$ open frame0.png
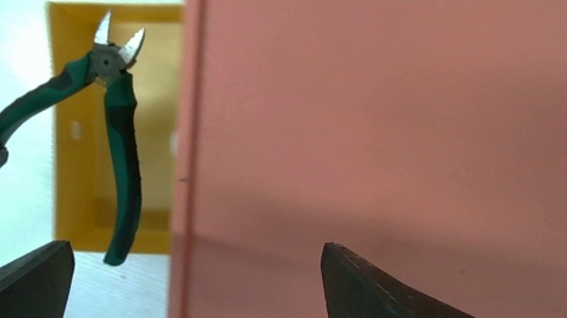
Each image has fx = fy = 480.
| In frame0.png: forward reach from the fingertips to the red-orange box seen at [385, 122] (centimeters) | 4.4 |
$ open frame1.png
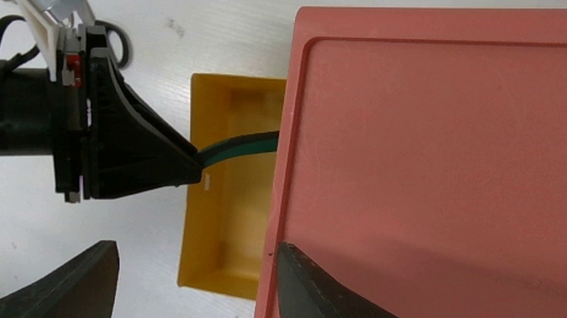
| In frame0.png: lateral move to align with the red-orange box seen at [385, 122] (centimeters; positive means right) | 6.6 |
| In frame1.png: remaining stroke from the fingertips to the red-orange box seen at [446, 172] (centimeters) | 4.0 |
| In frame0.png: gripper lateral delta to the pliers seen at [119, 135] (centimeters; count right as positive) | -5.0 |
